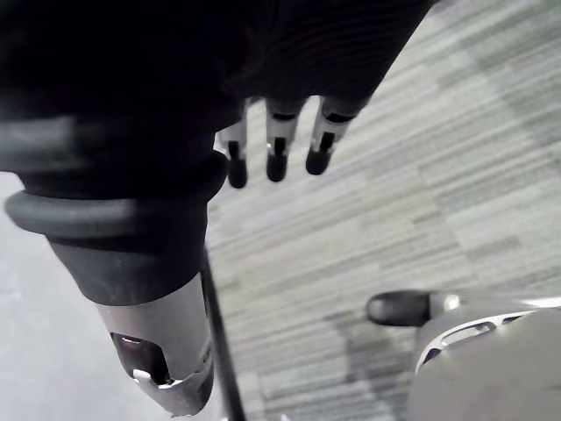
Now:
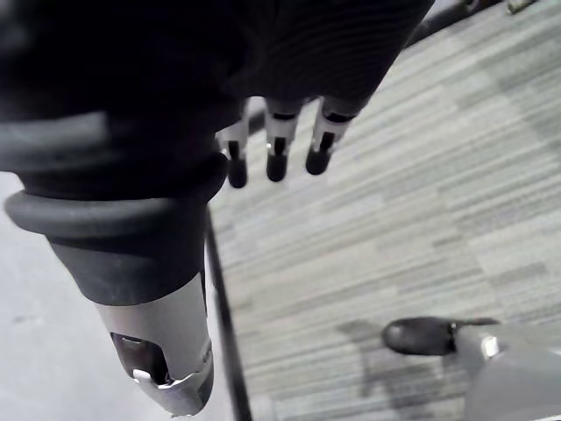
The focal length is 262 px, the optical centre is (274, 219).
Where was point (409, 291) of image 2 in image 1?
[391, 266]
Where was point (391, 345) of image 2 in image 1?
[373, 317]
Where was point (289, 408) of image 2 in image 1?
[276, 382]
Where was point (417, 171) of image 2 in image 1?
[399, 150]
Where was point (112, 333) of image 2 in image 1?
on the gripper
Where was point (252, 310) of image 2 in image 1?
[239, 289]
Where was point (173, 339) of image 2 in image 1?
on the gripper
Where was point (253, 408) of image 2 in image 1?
[241, 384]
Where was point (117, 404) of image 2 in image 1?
[102, 382]
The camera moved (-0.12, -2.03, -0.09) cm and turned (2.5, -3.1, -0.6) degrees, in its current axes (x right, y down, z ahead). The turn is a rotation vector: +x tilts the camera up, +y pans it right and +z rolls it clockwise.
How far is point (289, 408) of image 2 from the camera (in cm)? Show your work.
Same point in image 1: (276, 382)
Lens distortion: small
Corrected for the turn = (276, 382) rotated by (-2.5, 3.1, 0.6) degrees = (289, 399)
Parallax in y = 399 - 408 = -9 px, too small to triangulate
Depth: about 53.8 cm
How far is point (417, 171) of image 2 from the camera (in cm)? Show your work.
Same point in image 1: (399, 150)
Lens distortion: small
Corrected for the turn = (399, 150) rotated by (-2.5, 3.1, 0.6) degrees = (416, 162)
Parallax in y = 162 - 171 = -9 px, too small to triangulate
Depth: about 57.8 cm
